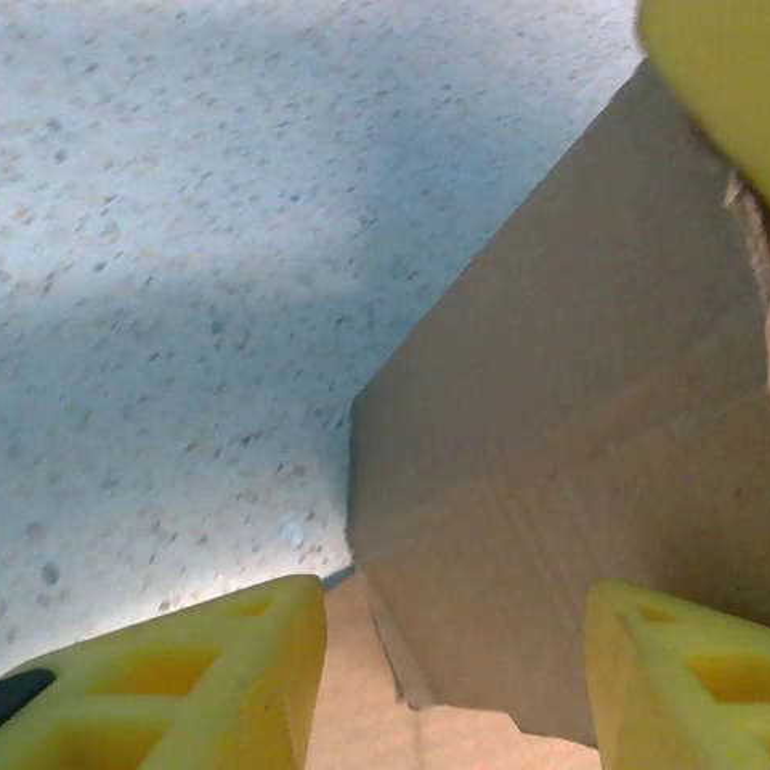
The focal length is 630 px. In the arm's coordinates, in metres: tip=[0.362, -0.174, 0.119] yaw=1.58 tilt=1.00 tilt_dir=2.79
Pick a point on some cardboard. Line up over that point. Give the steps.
Cardboard: pixel (589, 417)
Spot straight below the gripper: (278, 638)
Gap right in the picture: about 0.014 m
Gap up in the picture: about 0.029 m
Picture right, in the arm's axes = (cos(yaw), sin(yaw)) = (cos(1.58), sin(1.58)) = (-0.009, 1.000)
Picture up, in the arm's axes = (-sin(yaw), cos(yaw)) = (-1.000, -0.009)
Move = gap right * picture right + gap up * picture up = 0.014 * (-0.009, 1.000) + 0.029 * (-1.000, -0.009) = (-0.029, 0.014) m
Goal = tip + move = (0.362, -0.174) + (-0.029, 0.014) = (0.333, -0.160) m
Length of the move = sqrt((-0.029)^2 + 0.014^2) = 0.032 m
Already lined up (within 0.02 m)? 0.032 >= 0.02, so no
